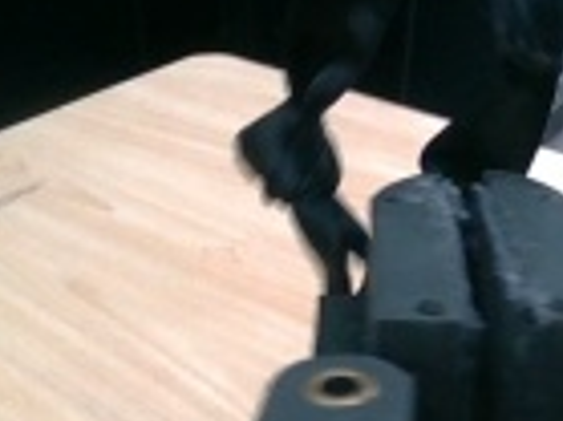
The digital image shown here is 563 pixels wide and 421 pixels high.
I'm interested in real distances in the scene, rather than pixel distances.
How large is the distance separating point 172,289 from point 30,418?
0.286ft

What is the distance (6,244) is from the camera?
1.438 ft

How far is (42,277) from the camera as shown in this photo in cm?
41.2

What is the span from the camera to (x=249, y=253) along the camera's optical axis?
0.419 m

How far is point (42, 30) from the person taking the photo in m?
1.313

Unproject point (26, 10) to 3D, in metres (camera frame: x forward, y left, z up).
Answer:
(1.284, 0.352, 0.281)

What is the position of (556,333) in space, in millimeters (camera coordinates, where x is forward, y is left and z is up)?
(75, -24, -11)

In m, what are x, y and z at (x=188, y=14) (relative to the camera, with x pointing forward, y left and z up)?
(1.497, 0.150, 0.328)

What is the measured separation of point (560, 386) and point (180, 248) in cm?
35.6

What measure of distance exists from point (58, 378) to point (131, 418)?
0.039m

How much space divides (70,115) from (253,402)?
292 millimetres

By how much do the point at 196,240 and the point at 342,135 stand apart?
133 mm

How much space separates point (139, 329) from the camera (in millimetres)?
374

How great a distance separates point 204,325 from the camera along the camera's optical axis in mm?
373

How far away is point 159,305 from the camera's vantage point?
0.388 m

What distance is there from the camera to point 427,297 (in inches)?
3.24

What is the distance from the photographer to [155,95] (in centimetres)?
58.4
